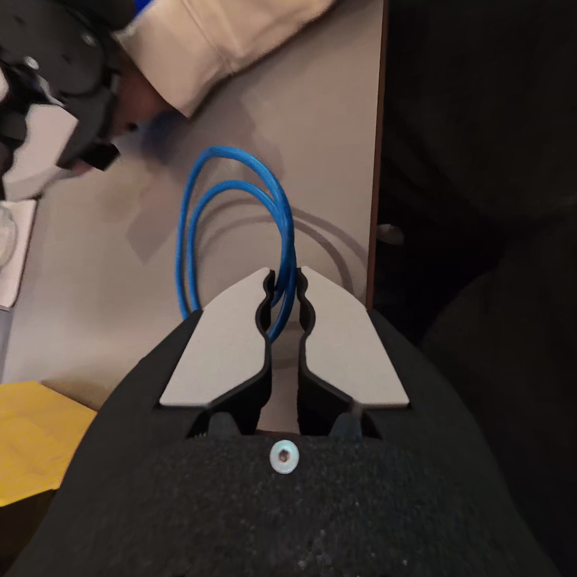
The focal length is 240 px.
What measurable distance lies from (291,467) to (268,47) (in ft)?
0.974

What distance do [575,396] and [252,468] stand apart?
22.1 centimetres

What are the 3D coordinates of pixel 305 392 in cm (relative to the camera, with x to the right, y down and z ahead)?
(0.5, 3.1, 7.3)

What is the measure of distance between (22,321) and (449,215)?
62.2cm

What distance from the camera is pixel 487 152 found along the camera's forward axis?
7.93 inches

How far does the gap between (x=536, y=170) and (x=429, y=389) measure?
22.5cm

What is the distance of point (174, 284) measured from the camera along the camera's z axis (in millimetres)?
246

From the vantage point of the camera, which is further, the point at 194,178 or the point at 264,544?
the point at 194,178

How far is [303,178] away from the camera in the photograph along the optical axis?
0.195m

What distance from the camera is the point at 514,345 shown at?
183mm

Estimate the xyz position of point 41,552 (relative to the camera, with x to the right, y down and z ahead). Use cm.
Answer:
(-4.2, 4.4, 4.1)

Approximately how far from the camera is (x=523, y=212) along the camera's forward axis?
196 millimetres

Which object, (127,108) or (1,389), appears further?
(1,389)

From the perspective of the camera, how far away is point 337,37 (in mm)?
196

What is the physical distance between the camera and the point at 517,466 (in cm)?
17.0

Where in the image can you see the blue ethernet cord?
(233, 185)

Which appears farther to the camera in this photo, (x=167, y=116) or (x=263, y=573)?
(x=167, y=116)

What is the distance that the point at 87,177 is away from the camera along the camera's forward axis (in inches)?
13.99
